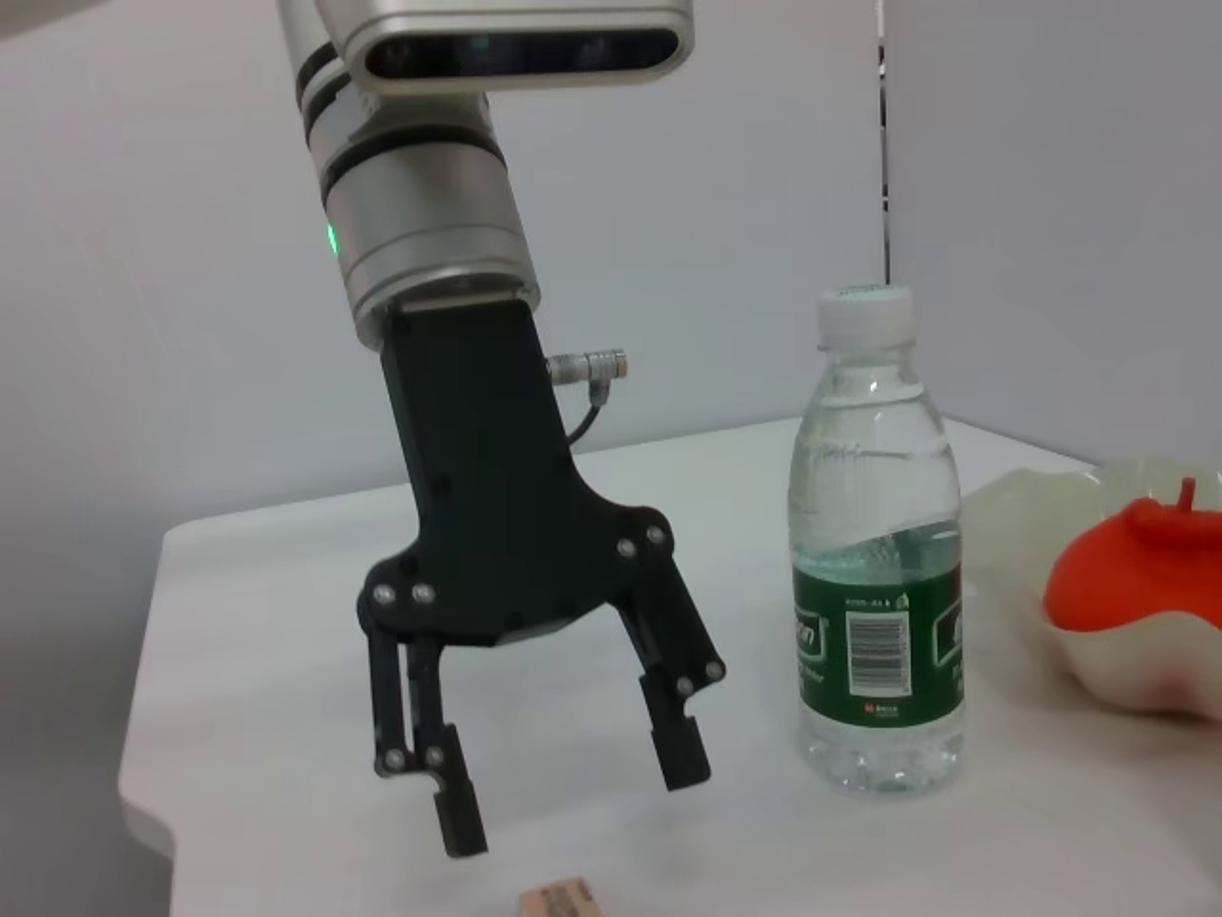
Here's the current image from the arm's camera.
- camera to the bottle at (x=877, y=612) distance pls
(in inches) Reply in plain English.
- Seen from the camera, the bottle at (x=877, y=612) lies at a depth of 15.6 inches.
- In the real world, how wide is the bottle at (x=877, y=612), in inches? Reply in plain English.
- Width-wise, the bottle at (x=877, y=612) comes in at 2.3 inches.
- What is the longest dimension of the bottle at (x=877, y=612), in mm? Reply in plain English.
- The overall length of the bottle at (x=877, y=612) works out to 177 millimeters.
